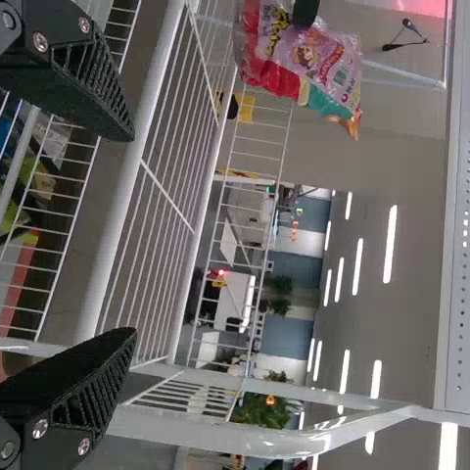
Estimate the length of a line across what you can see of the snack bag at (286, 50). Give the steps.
Real span ≈ 18.2 cm
Endpoints: (234, 24), (360, 89)
Span in pixels = sqrt((360 - 234)^2 + (89 - 24)^2) = 142 px
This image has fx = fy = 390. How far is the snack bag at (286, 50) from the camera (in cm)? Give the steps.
Distance = focal length * real span / span in pixels = 390 * 18.2 / 142 = 50.0 cm
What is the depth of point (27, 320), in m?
0.491
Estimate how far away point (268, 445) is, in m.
0.236
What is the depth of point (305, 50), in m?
0.481
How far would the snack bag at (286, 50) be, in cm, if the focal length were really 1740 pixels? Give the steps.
Distance = focal length * real span / span in pixels = 1740 * 18.2 / 142 = 223.0 cm
